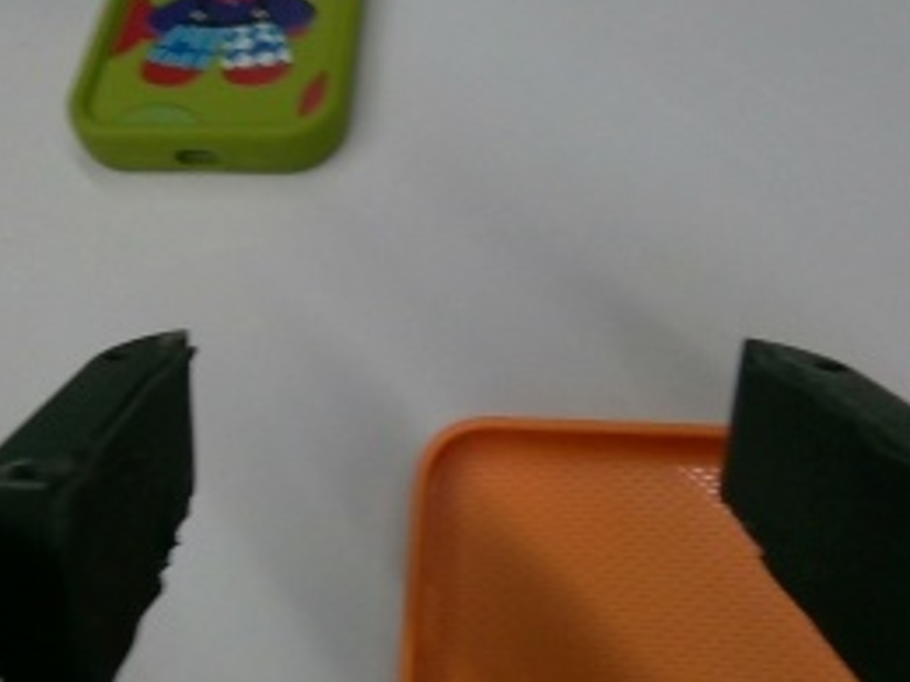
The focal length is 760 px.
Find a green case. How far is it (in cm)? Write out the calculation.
Position in the image: (218, 68)
Opposite edges: (92, 36), (355, 36)
Size in pixels = 355 - 92 = 263 px
Real size ≈ 7.5 cm
Depth = focal length · real size / size in pixels = 760 · 7.5 / 263 = 21.7 cm
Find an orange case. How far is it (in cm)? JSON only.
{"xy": [603, 624], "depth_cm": 14.2}
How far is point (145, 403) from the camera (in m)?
0.08
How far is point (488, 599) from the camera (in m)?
0.15
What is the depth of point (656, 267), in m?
0.18
